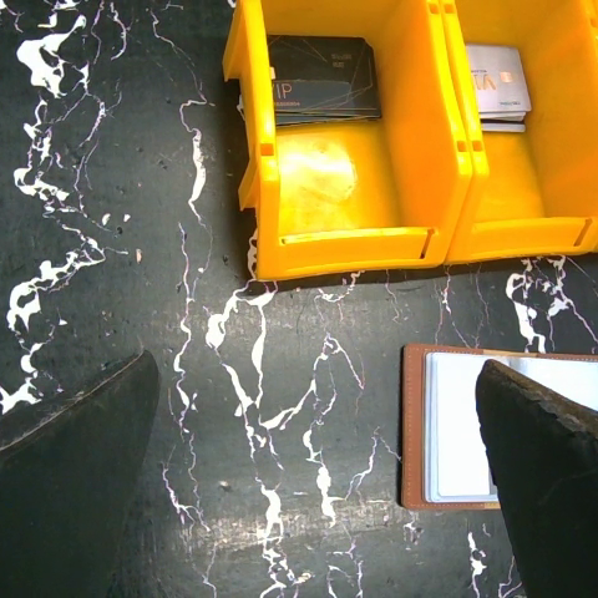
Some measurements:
If this image had been mistakenly mirrored left-to-right, on which side of the silver card located at (496, 77) would the dark card located at (320, 77) appear, right or left?
Answer: right
If a laser pointer held at the dark card located at (320, 77) put its dot on the silver card located at (496, 77), in which direction across the image was it shining, left or right?
Answer: right
